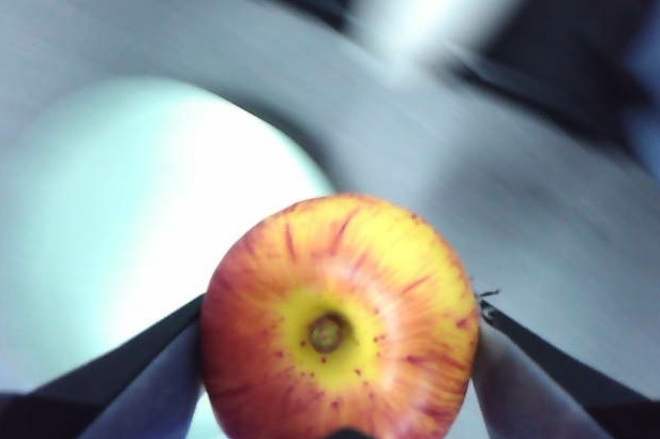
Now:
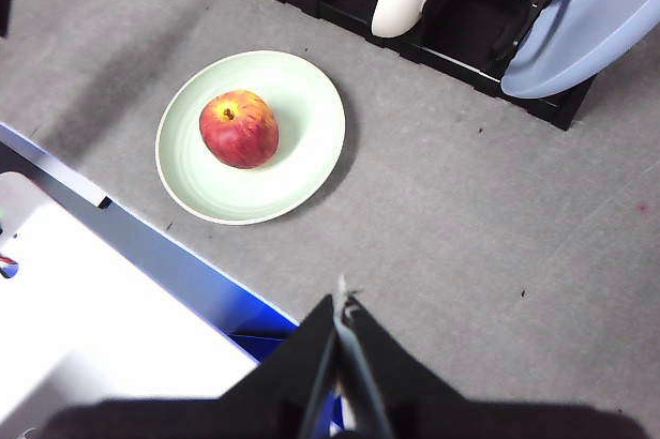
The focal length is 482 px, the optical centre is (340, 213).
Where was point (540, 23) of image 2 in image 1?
out of view
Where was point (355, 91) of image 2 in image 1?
[352, 155]
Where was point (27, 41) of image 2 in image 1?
out of view
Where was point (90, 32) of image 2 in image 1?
out of view
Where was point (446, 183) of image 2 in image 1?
hidden
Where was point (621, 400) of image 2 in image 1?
out of view
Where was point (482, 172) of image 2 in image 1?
[610, 320]
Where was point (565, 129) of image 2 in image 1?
out of view
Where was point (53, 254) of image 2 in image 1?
out of view
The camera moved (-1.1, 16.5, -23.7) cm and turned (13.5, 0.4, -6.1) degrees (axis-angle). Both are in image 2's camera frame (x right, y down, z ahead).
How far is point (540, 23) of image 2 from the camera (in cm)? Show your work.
In image 1: out of view, so can't triangulate
Estimated depth ≈ 49.3 cm
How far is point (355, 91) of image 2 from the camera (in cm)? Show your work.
In image 1: (352, 155)
Lens distortion: small
With the camera's turn undone = (352, 155) rotated by (-13.5, -0.4, 6.1) degrees = (349, 270)
Disparity in y = 270 − 91 = 179 px
Pixels from centre = 270 − 213 = 57 px
Depth = (focal length × move down − pixels from centre × move ahead) ÷ disparity = (482 × 16.5 − 57 × (-23.7)) ÷ 179 = (7953 − (-1350.9)) ÷ 179 = 9303.9 ÷ 179 = 52.0 cm
